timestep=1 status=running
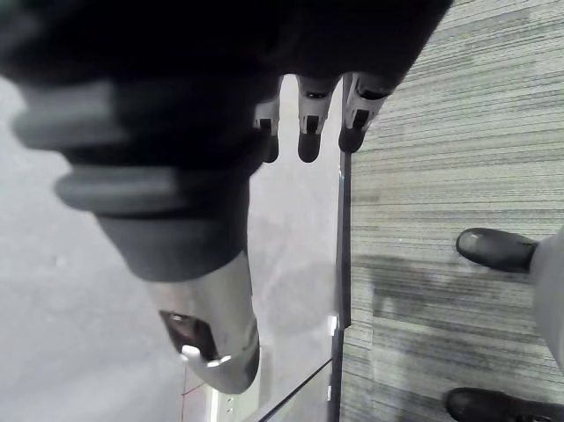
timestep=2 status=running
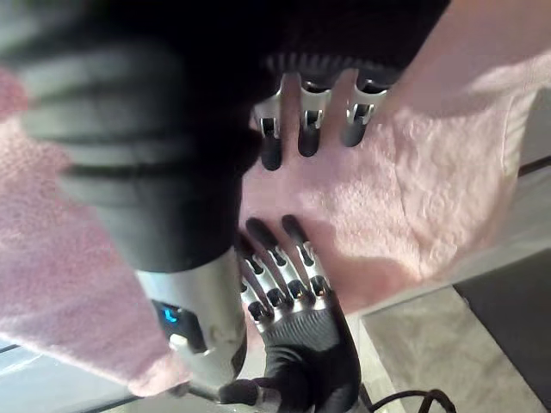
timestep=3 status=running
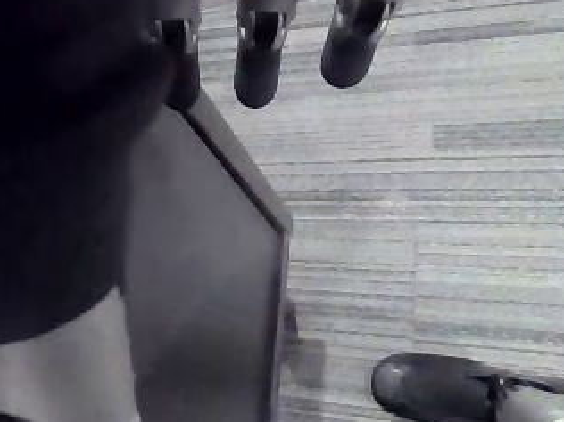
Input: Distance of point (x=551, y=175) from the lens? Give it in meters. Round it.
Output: 0.64
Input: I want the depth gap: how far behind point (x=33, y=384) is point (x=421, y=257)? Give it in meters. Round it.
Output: 0.57
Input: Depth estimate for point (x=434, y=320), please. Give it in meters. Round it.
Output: 0.62
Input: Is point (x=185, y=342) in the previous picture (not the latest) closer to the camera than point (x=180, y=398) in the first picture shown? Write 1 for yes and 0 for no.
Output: 1
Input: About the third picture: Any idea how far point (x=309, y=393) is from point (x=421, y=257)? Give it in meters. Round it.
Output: 0.20
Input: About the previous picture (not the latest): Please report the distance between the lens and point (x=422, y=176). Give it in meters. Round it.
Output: 0.22
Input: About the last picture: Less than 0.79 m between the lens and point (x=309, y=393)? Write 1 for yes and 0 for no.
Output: 1
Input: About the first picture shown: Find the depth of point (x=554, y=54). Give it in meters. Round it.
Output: 0.50
